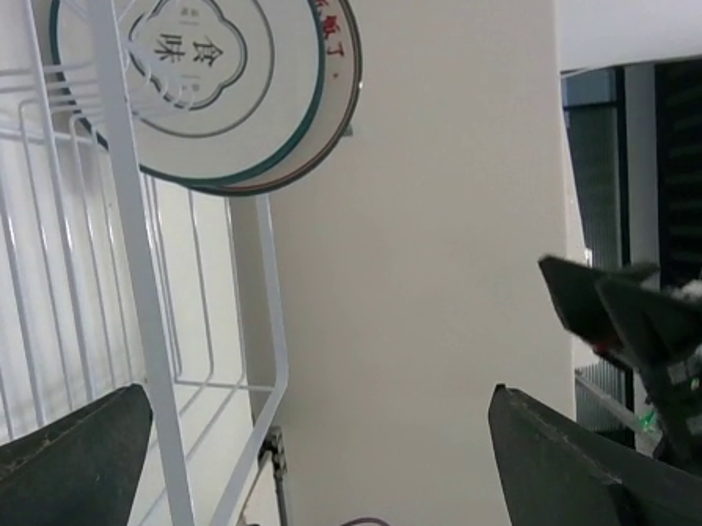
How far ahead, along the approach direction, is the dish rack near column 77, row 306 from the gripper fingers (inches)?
7.5 inches
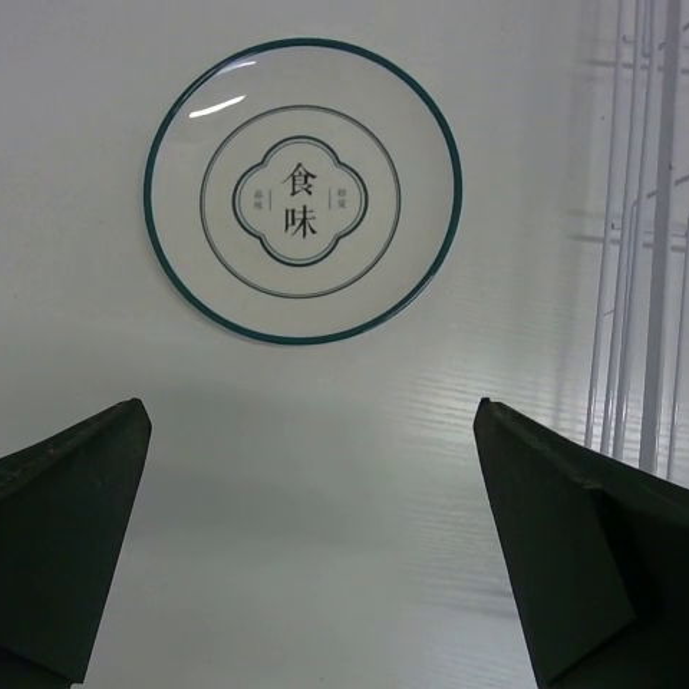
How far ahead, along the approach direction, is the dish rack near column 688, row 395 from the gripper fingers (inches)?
3.8 inches
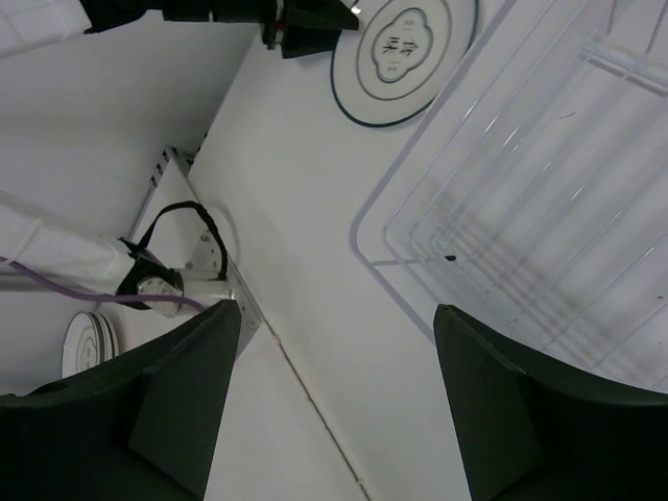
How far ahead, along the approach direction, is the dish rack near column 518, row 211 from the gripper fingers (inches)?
6.8 inches
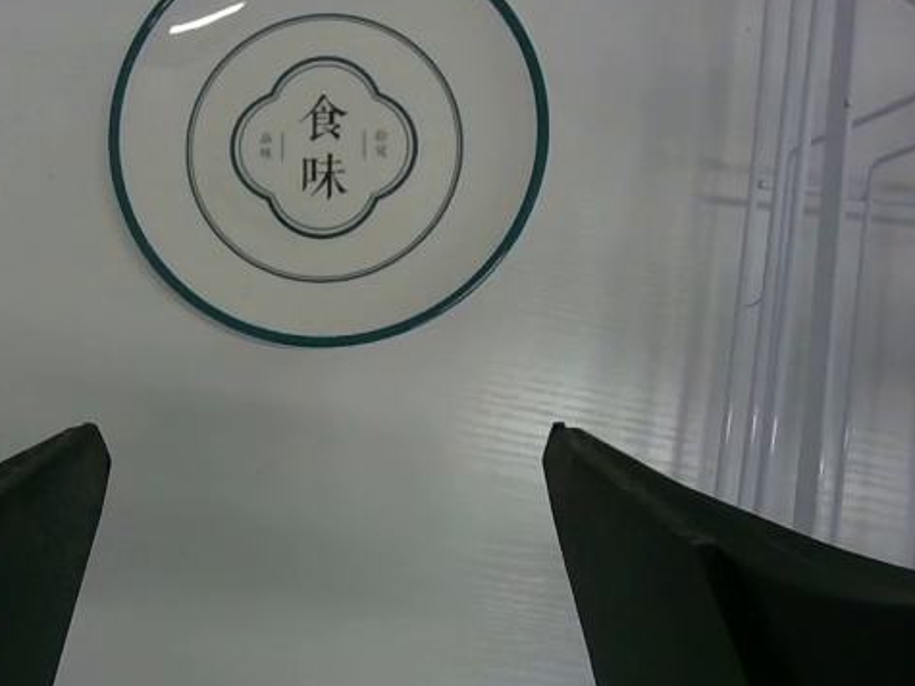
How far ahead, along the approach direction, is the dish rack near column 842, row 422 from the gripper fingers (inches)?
3.5 inches
